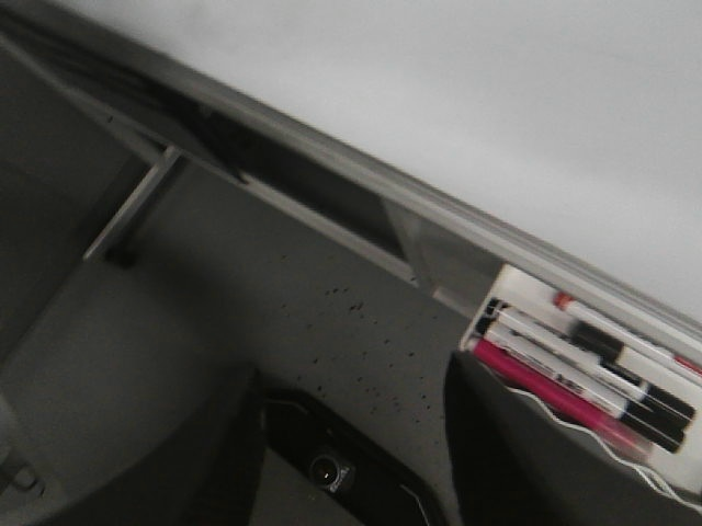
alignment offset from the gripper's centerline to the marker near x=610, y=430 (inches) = 6.8 to the right, 6.7 down
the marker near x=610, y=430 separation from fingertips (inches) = 12.3
